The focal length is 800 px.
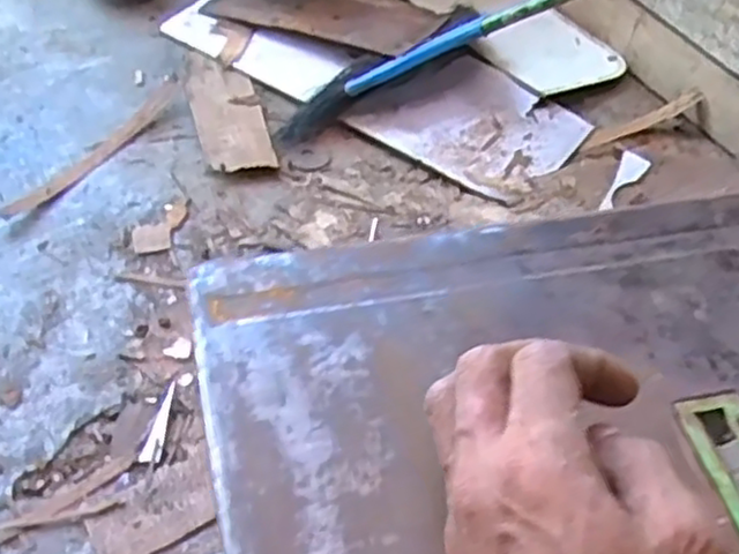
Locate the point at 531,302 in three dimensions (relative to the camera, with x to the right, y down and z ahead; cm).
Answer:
(7.8, 1.3, 38.9)

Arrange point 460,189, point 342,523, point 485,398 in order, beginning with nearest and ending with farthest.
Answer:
point 485,398, point 342,523, point 460,189

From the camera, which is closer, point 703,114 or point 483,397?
point 483,397

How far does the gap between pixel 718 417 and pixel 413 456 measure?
0.142 meters

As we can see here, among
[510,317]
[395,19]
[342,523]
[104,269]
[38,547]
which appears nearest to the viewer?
[342,523]

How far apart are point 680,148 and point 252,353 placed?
83.4cm

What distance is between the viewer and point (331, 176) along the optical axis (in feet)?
3.175

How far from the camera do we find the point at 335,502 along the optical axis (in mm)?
319

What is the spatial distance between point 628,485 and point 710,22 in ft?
2.892

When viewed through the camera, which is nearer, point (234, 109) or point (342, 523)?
point (342, 523)

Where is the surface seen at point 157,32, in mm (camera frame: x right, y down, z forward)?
(-298, -344, 1113)

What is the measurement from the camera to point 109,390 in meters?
0.760

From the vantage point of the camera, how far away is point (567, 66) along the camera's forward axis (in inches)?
42.86

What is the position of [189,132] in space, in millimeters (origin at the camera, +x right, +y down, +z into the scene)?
(-226, -182, 996)

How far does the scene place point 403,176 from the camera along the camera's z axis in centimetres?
96.7

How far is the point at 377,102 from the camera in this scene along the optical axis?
1.033 metres

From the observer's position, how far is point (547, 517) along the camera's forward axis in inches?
9.65

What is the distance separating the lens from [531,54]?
43.94 inches

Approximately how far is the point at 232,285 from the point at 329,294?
1.82 inches

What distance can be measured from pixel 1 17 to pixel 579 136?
0.822 m

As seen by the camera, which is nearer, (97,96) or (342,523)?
(342,523)

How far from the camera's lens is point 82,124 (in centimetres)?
100.0
